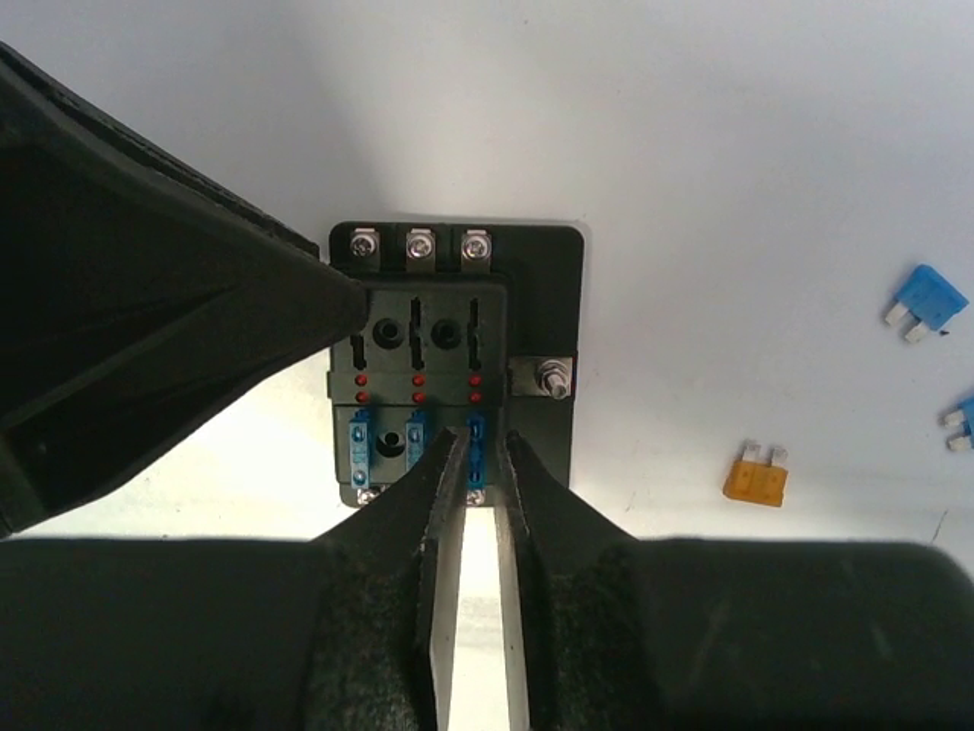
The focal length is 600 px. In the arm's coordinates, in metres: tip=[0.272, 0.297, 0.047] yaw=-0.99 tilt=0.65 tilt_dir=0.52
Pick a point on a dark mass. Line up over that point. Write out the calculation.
Dark mass: pixel (184, 320)
Where the gripper would land: (468, 425)
Offset right in the picture ≈ -0.051 m
Offset up in the picture ≈ 0.035 m
Picture right, in the arm's axes = (cos(yaw), sin(yaw)) = (cos(-0.99), sin(-0.99)) = (0.549, -0.836)
Picture up, in the arm's axes = (-sin(yaw), cos(yaw)) = (0.836, 0.549)
Move = offset right × picture right + offset up × picture up = -0.051 × (0.549, -0.836) + 0.035 × (0.836, 0.549) = (0.001, 0.062) m
New position = tip + move = (0.272, 0.297) + (0.001, 0.062) = (0.273, 0.359) m
Length of the move = √(0.001² + 0.062²) = 0.062 m
Lined up to begin with (within 0.02 m)? 0.062 ≥ 0.02, so no
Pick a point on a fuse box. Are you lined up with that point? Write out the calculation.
Fuse box: pixel (525, 291)
Where the gripper would land: (468, 425)
Offset right in the picture ≈ 0.018 m
Offset up in the picture ≈ 0.034 m
Picture right, in the arm's axes = (cos(yaw), sin(yaw)) = (cos(-0.99), sin(-0.99)) = (0.549, -0.836)
Picture up, in the arm's axes = (-sin(yaw), cos(yaw)) = (0.836, 0.549)
Move = offset right × picture right + offset up × picture up = 0.018 × (0.549, -0.836) + 0.034 × (0.836, 0.549) = (0.038, 0.004) m
New position = tip + move = (0.272, 0.297) + (0.038, 0.004) = (0.310, 0.301) m
Length of the move = √(0.038² + 0.004²) = 0.038 m
Lined up (within 0.02 m)? 0.038 ≥ 0.02, so no
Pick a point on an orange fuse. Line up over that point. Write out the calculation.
Orange fuse: pixel (757, 477)
Where the gripper would land: (468, 425)
Offset right in the picture ≈ 0.092 m
Offset up in the picture ≈ -0.027 m
Picture right, in the arm's axes = (cos(yaw), sin(yaw)) = (cos(-0.99), sin(-0.99)) = (0.549, -0.836)
Picture up, in the arm's axes = (-sin(yaw), cos(yaw)) = (0.836, 0.549)
Move = offset right × picture right + offset up × picture up = 0.092 × (0.549, -0.836) + (-0.027) × (0.836, 0.549) = (0.028, -0.092) m
New position = tip + move = (0.272, 0.297) + (0.028, -0.092) = (0.300, 0.205) m
Length of the move = √(0.028² + (-0.092)²) = 0.096 m
Lined up to begin with (within 0.02 m)? 0.096 ≥ 0.02, so no
